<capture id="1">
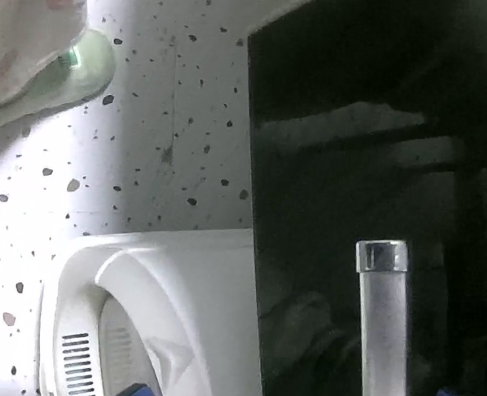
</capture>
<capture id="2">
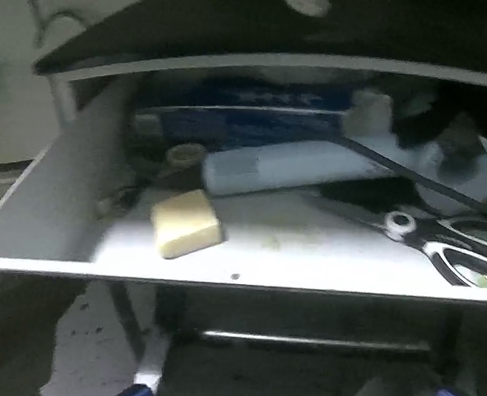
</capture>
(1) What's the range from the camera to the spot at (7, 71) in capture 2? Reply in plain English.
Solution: I'd estimate 74.6 centimetres.
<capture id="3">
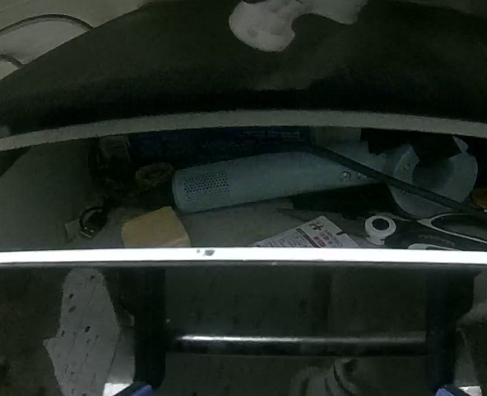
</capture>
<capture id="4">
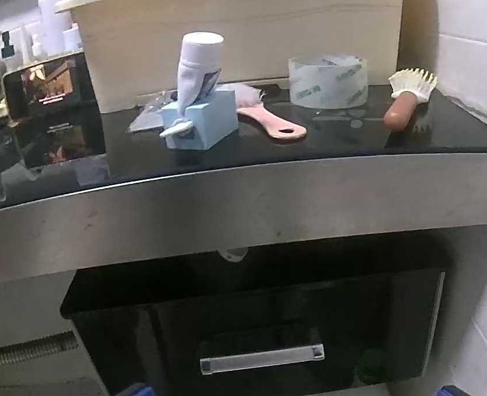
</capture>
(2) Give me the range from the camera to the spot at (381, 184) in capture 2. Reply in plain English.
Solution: 38.1 centimetres from the camera.
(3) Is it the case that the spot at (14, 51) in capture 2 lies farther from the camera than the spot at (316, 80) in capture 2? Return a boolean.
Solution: true
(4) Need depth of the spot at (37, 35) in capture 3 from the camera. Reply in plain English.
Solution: Estimated at 58.4 centimetres.
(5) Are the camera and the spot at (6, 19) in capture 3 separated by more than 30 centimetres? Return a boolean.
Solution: true
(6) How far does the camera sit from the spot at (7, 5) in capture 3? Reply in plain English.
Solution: Estimated at 55.8 centimetres.
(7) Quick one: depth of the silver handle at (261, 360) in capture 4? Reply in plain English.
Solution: Looks like 46.6 centimetres.
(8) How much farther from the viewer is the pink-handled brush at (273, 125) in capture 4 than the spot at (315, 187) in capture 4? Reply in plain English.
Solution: My estimate is 4.9 centimetres.
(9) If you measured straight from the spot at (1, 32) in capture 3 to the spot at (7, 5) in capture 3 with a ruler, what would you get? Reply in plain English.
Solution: I get 4.6 centimetres.
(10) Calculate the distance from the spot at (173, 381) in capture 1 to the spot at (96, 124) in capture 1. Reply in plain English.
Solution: That's roughly 40.7 centimetres.
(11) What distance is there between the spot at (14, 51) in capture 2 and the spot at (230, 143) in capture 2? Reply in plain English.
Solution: roughly 58.9 centimetres
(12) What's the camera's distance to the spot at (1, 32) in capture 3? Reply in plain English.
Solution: 58.2 centimetres, roughly.
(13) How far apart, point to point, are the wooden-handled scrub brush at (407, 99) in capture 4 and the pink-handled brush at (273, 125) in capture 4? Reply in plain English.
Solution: Roughly 11.9 centimetres.
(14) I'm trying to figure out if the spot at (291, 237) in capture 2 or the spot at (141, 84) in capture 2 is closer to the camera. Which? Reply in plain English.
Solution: It's the spot at (291, 237) in capture 2.
